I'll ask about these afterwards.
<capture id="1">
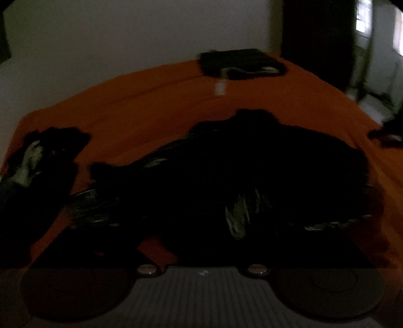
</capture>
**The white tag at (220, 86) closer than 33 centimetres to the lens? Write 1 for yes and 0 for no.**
0

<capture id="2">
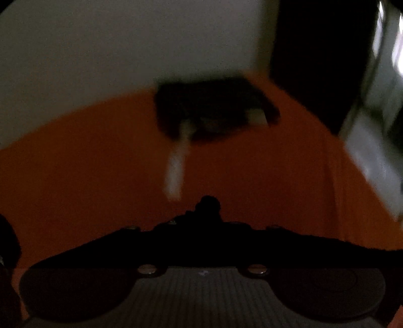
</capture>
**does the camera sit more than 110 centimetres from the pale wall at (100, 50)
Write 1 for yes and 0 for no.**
0

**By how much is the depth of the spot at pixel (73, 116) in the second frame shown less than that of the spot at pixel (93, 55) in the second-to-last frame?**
25.0 centimetres

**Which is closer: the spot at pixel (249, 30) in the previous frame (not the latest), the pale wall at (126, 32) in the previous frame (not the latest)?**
the pale wall at (126, 32) in the previous frame (not the latest)

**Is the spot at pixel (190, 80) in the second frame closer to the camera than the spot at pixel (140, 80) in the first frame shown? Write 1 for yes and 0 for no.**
1

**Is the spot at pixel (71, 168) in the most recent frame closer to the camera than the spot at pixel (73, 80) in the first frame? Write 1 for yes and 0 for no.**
1

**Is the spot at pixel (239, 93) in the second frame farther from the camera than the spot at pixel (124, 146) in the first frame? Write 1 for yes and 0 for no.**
1

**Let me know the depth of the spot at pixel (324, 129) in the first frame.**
approximately 42.9 centimetres

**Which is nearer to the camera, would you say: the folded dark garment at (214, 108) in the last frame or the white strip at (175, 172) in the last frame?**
the white strip

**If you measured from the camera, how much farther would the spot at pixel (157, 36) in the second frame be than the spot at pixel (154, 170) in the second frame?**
approximately 23.8 centimetres

